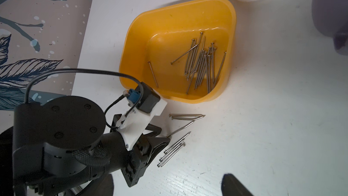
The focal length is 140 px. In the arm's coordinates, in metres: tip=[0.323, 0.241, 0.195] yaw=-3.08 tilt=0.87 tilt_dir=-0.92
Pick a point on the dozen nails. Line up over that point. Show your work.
Dozen nails: at (201, 65)
Where the gripper would land: (226, 153)
Error right in the picture ~ -0.037 m
Error up in the picture ~ 0.155 m
Picture right, in the arm's axes = (cos(yaw), sin(yaw)) = (cos(-3.08), sin(-3.08)) = (-0.998, -0.062)
Picture up, in the arm's axes = (-sin(yaw), cos(yaw)) = (0.062, -0.998)
Move = error right * picture right + error up * picture up = -0.037 * (-0.998, -0.062) + 0.155 * (0.062, -0.998) = (0.047, -0.152) m
Target = tip + move = (0.323, 0.241) + (0.047, -0.152) = (0.370, 0.089) m
Length of the move = sqrt(0.047**2 + (-0.152)**2) = 0.159 m
Lined up before the move (within 0.02 m)? 0.159 >= 0.02, so no
